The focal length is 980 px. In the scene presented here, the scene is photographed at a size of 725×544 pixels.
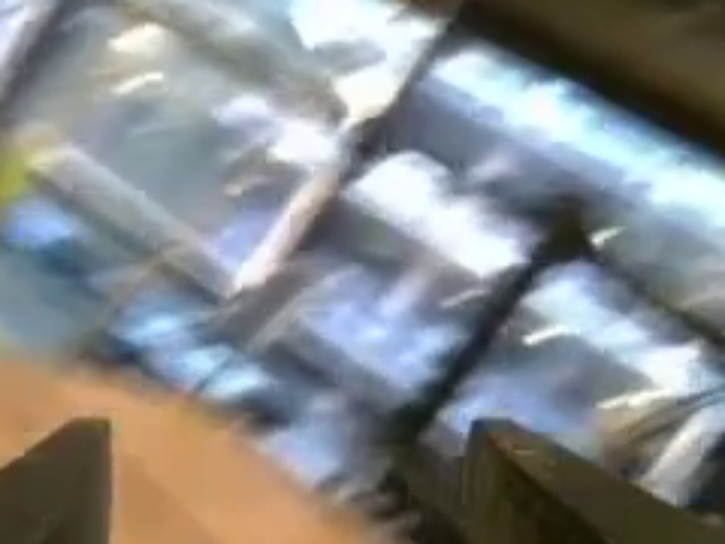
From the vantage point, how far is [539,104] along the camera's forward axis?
3408 millimetres

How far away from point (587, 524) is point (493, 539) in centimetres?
1.8

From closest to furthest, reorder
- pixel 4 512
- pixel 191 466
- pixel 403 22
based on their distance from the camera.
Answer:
1. pixel 4 512
2. pixel 191 466
3. pixel 403 22

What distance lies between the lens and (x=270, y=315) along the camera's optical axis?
314.8 centimetres

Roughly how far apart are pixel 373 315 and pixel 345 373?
21.8cm

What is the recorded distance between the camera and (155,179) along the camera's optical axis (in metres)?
3.476

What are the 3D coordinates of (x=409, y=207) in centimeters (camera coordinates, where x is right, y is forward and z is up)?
(14.1, 341.8, 22.1)

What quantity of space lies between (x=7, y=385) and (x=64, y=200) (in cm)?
323.3

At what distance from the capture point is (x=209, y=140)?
3.479 metres

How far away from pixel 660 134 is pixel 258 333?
142.6cm

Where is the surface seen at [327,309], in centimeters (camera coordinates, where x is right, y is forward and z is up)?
(-13.3, 339.8, -12.9)

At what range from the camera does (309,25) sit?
346.2 centimetres

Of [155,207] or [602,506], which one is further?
[155,207]

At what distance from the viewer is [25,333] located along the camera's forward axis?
7.798ft

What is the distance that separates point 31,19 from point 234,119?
0.865 metres

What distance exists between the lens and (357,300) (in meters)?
3.400

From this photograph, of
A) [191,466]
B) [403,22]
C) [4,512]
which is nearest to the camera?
[4,512]

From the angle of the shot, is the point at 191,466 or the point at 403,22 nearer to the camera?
the point at 191,466

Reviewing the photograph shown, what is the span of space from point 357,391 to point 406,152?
829mm

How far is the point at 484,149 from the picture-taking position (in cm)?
343.0

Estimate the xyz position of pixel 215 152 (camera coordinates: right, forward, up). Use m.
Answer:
(-0.532, 3.477, 0.428)

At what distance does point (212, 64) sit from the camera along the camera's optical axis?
137.57 inches

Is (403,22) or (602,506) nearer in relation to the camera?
(602,506)
